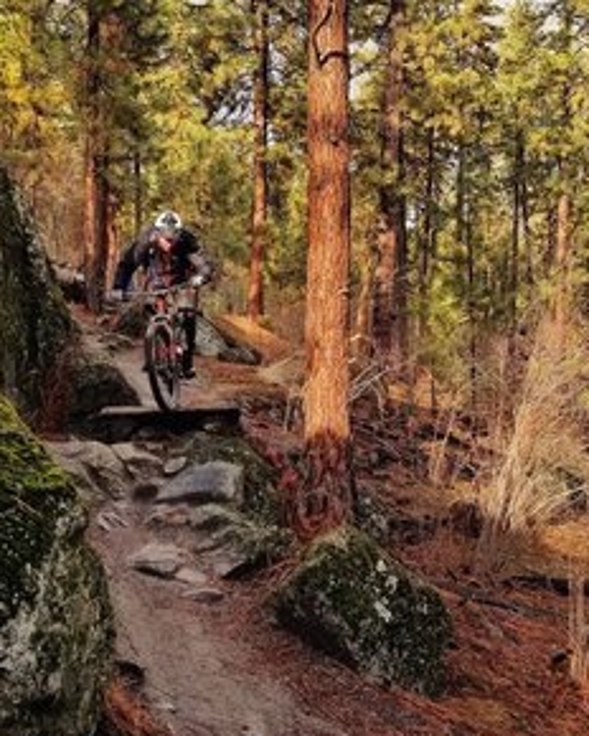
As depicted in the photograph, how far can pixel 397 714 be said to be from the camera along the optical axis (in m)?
5.75

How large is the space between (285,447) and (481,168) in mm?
28818

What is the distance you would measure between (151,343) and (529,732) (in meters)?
5.95

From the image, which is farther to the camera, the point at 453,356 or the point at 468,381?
the point at 453,356

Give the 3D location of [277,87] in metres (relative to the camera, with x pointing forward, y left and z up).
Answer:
(24.47, 0.42, 7.23)

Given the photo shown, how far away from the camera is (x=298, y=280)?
109ft

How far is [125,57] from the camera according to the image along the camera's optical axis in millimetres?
21623

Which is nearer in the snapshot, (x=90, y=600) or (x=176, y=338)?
(x=90, y=600)

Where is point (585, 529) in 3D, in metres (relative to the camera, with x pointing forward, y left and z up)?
(13.88, -4.09, -2.24)

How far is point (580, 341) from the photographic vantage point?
1180 centimetres

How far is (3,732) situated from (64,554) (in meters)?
0.53

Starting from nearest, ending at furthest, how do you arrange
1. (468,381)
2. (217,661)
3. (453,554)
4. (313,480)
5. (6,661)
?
(6,661)
(217,661)
(313,480)
(453,554)
(468,381)

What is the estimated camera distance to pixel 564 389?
10.9 metres

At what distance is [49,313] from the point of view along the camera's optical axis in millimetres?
10322

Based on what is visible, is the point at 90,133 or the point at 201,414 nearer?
the point at 201,414

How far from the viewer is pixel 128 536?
7.66 metres

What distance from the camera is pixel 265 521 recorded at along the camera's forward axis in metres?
8.33

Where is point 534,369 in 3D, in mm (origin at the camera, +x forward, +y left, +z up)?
(9857, -2434, 0)

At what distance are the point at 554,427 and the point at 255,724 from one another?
5.90 metres

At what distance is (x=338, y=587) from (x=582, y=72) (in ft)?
85.6

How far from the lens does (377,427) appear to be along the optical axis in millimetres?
15940

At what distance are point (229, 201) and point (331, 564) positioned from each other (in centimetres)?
2564

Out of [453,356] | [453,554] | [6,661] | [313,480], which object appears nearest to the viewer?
[6,661]
